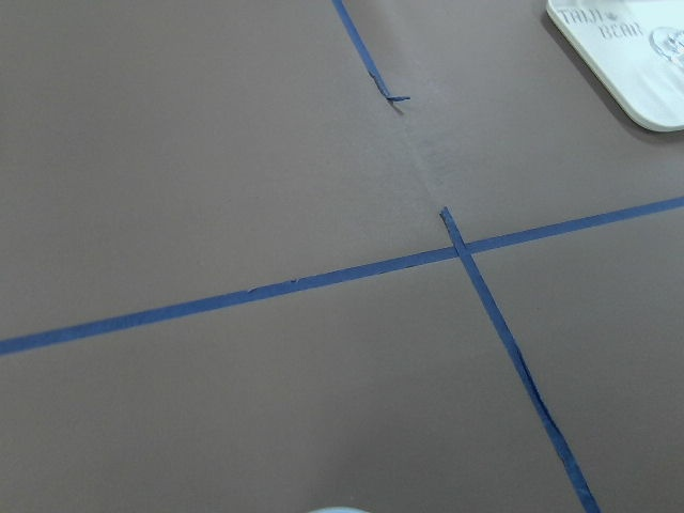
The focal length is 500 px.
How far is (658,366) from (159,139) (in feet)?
1.372

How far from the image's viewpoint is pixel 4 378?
29.2cm

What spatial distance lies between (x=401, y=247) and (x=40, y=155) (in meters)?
0.283

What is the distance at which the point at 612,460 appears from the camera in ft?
1.055

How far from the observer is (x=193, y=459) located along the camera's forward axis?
28.6 cm

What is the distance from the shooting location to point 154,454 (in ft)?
0.932

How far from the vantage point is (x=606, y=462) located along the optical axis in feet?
1.051

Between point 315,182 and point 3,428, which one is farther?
point 315,182

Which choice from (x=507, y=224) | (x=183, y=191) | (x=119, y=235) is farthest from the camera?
(x=507, y=224)

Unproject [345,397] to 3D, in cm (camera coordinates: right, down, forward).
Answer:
(0.2, 8.8, 31.7)

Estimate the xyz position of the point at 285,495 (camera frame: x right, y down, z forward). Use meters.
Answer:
(-0.032, 0.135, 0.284)

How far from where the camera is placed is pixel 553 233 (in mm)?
412

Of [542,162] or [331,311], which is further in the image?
[542,162]

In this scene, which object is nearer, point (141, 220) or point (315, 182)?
point (141, 220)

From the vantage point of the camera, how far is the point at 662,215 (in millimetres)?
441

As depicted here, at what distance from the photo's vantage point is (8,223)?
0.343m

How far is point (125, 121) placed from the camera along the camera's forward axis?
1.325ft

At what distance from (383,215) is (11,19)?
37.9 centimetres

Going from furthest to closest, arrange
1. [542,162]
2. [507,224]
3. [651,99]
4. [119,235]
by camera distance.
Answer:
1. [651,99]
2. [542,162]
3. [507,224]
4. [119,235]

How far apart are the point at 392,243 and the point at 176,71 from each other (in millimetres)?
249

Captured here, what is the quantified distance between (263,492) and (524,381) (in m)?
0.186

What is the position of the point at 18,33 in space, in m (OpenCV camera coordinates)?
(-0.286, -0.199, 0.435)

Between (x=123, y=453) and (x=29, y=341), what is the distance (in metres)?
0.094
